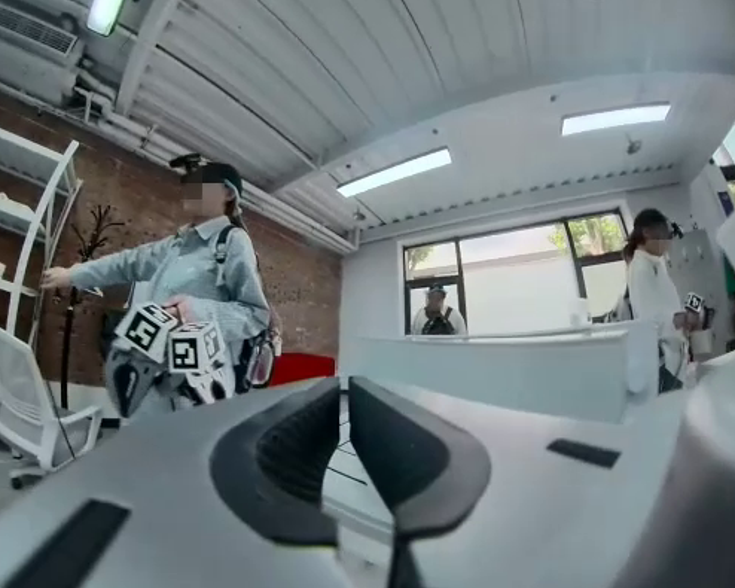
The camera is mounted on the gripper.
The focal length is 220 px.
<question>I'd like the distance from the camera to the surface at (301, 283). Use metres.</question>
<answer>Somewhere near 3.13m.</answer>
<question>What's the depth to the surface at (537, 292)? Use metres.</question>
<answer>Roughly 2.74m from the viewpoint.</answer>
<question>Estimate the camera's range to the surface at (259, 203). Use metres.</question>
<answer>That's 2.33m.</answer>
